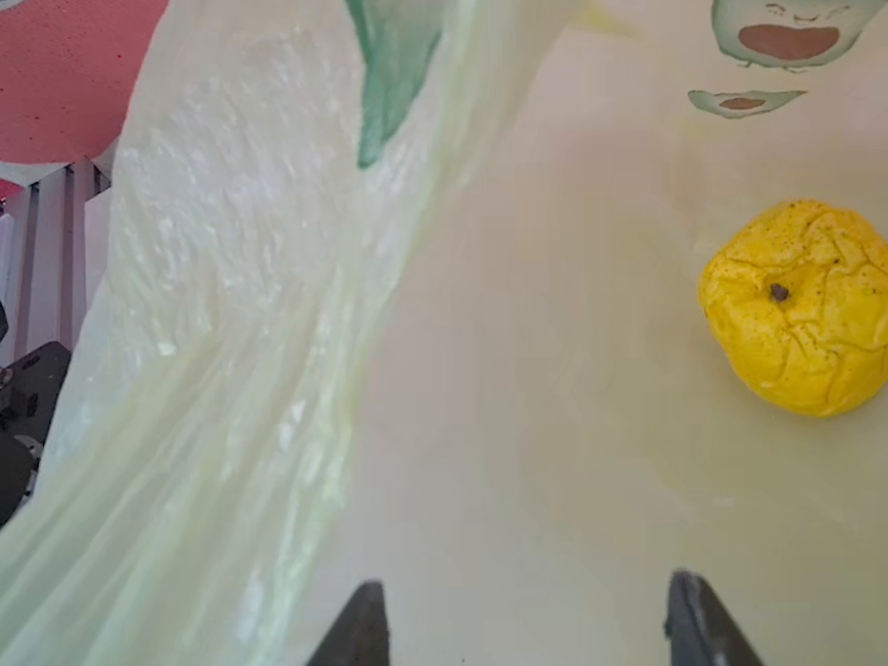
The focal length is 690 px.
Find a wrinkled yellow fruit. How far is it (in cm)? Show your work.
Position in the image: (808, 308)
Edges: (737, 375), (886, 242)
Apparent size = √((886 − 737)² + (375 − 242)²) = 200 px
Actual size ≈ 6.7 cm
Distance = focal length × actual size / apparent size = 690 × 6.7 / 200 = 23.1 cm
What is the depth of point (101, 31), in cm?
53.5
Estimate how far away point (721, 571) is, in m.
0.23
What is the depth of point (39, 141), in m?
0.56
